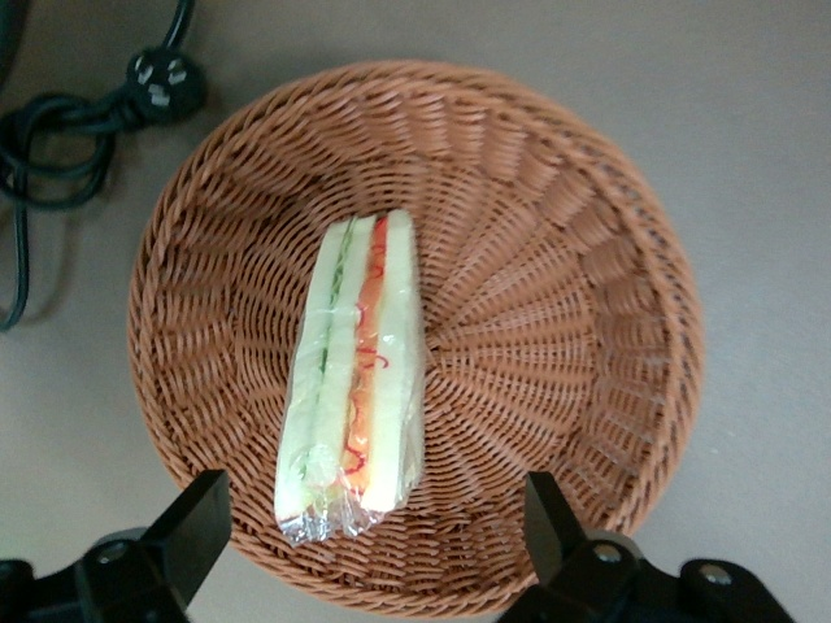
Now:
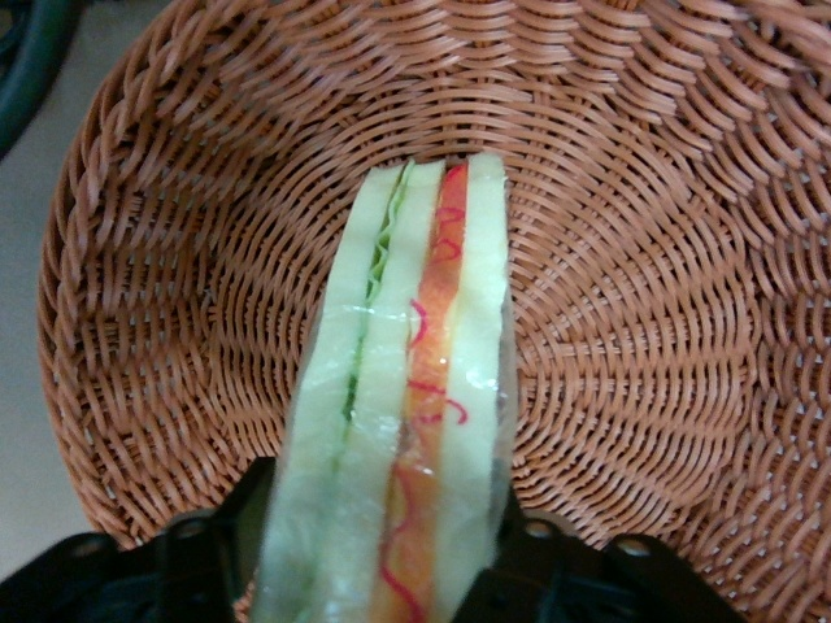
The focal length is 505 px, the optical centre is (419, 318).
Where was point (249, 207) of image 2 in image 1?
[256, 252]
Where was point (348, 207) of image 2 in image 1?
[318, 248]
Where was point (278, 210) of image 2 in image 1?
[275, 253]
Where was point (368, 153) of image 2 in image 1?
[329, 212]
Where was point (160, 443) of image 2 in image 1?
[206, 414]
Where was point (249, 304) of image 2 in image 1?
[260, 316]
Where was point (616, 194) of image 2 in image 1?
[487, 227]
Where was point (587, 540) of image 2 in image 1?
[502, 462]
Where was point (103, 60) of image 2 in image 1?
[154, 162]
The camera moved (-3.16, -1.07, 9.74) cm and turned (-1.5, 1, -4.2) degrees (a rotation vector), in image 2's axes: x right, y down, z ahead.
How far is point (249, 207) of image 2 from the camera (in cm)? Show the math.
Match in image 1: (256, 252)
Lens distortion: small
Without the rotation = (256, 252) rotated by (1.5, -1, 4.2) degrees = (251, 226)
Parallax in y = 226 - 207 = 19 px
Pixels from centre = 226 - 318 = -92 px
Depth = (focal length × move down - pixels from centre × move ahead) / parallax = (505 × (-1.07) - (-92) × 9.74) / 19 = (-540.35 - (-896.08)) / 19 = 355.73 / 19 = 18.7 cm
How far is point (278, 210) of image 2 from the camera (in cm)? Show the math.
Match in image 1: (275, 253)
Lens distortion: small
Without the rotation = (275, 253) rotated by (1.5, -1, 4.2) degrees = (271, 228)
Parallax in y = 228 - 210 = 18 px
Pixels from centre = 228 - 318 = -90 px
Depth = (focal length × move down - pixels from centre × move ahead) / parallax = (505 × (-1.07) - (-90) × 9.74) / 18 = (-540.35 - (-876.6)) / 18 = 336.25 / 18 = 18.7 cm
